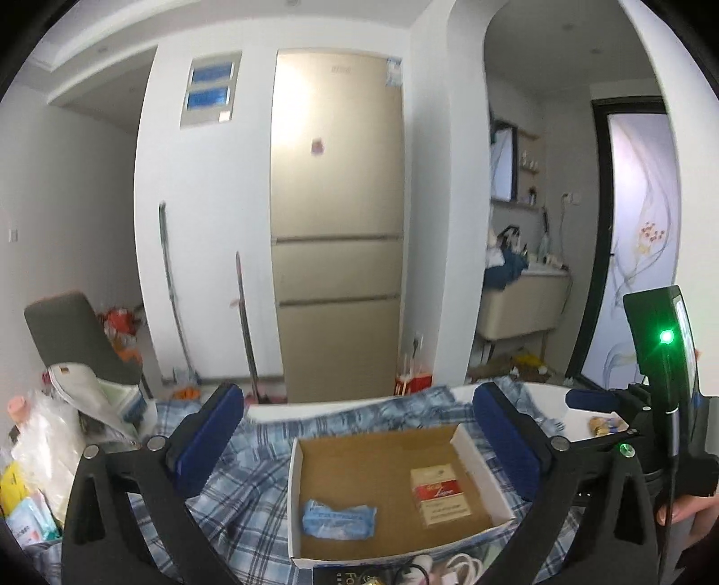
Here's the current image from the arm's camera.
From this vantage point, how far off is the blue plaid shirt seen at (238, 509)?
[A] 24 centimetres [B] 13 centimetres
[A] 24 centimetres
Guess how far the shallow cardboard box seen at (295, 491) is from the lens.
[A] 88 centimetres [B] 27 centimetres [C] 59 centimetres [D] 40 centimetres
[B] 27 centimetres
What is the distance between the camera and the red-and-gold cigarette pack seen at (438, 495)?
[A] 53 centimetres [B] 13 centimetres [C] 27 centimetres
[C] 27 centimetres
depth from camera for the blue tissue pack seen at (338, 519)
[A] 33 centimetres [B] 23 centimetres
[B] 23 centimetres
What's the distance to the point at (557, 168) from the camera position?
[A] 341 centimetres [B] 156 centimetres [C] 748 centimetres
[B] 156 centimetres
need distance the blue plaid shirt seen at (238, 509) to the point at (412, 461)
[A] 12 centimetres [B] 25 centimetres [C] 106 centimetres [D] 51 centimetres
[B] 25 centimetres
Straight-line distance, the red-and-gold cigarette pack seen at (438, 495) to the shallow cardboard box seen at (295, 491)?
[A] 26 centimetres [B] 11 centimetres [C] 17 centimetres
[C] 17 centimetres
